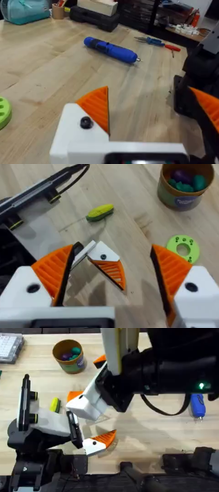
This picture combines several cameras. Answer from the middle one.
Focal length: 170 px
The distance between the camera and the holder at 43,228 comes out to 0.251 m.
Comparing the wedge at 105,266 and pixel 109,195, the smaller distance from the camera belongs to the wedge at 105,266.
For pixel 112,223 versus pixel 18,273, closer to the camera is pixel 18,273.
